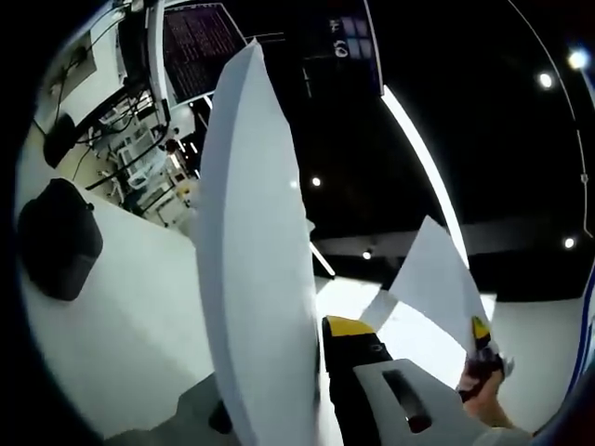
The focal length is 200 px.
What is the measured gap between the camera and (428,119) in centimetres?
160.9

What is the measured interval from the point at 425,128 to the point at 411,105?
0.293 m

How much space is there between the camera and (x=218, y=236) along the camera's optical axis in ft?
0.137

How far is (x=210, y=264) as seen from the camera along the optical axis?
0.132 ft

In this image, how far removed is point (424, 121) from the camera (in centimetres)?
164.8

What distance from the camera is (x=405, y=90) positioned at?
1.564 metres

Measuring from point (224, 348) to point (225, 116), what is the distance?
0.062 metres

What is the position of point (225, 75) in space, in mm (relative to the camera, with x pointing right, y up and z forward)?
(-32, 53, 50)

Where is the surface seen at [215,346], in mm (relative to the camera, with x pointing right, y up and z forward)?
(-23, -29, 36)

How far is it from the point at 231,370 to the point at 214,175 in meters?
0.049

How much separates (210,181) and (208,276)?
0.077 ft

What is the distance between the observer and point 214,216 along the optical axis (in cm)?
4.3

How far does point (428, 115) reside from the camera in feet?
5.201

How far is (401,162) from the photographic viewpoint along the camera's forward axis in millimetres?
2179

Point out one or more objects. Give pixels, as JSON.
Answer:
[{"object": "bench", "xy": [121, 306]}]
